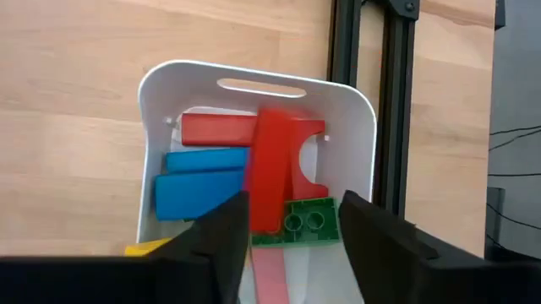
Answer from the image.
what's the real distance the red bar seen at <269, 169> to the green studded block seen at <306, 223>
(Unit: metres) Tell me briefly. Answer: ~0.053m
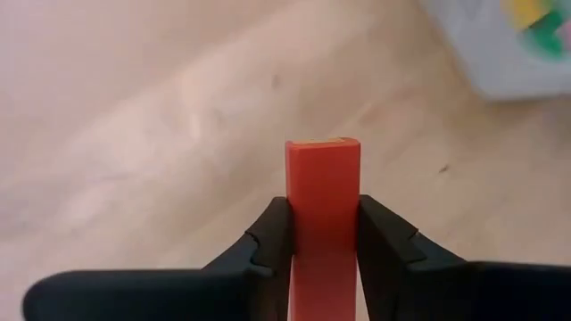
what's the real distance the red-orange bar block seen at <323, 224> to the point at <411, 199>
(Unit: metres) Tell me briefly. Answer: ~0.154m
